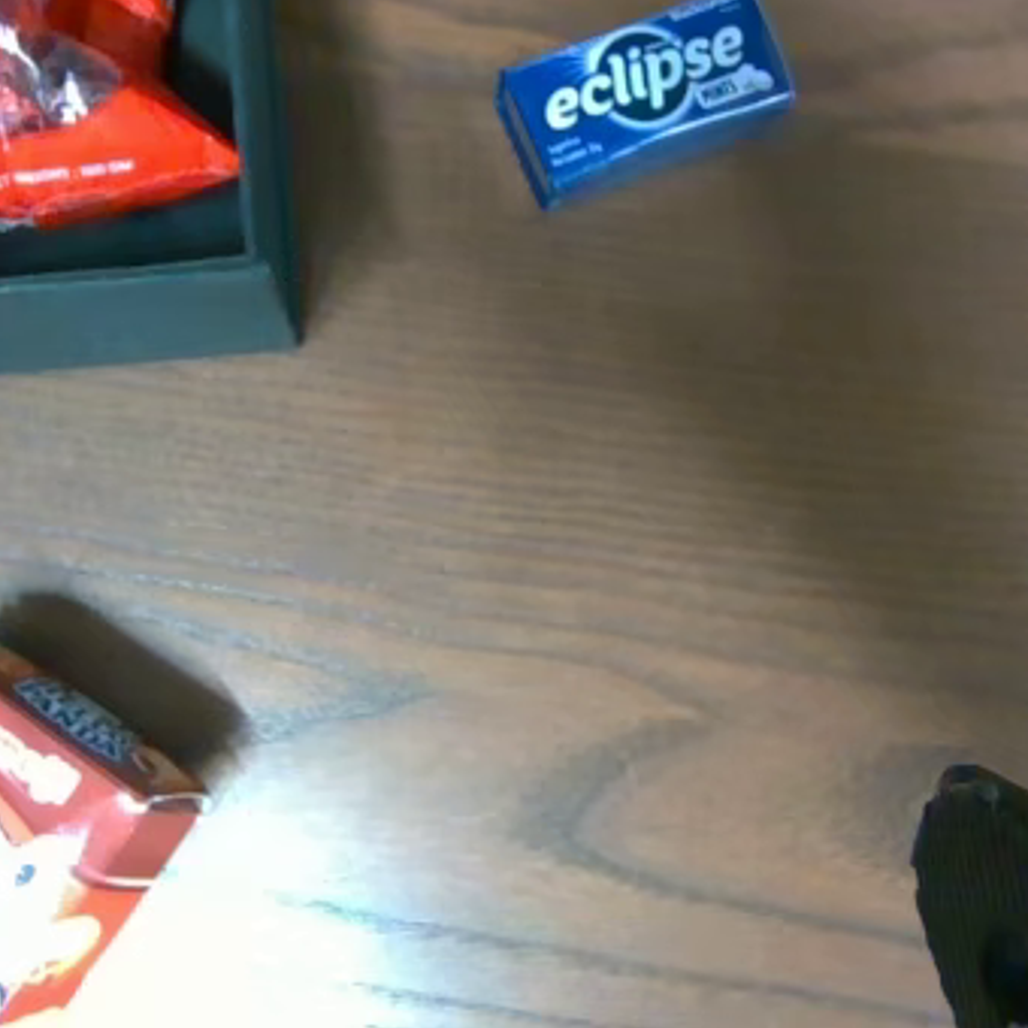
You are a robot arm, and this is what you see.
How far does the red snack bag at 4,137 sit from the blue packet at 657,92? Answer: approx. 0.171 metres
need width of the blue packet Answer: approx. 0.037 metres
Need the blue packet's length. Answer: approx. 0.079 metres
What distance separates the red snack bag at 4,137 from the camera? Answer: approx. 0.230 metres
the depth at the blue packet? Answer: approx. 0.272 metres
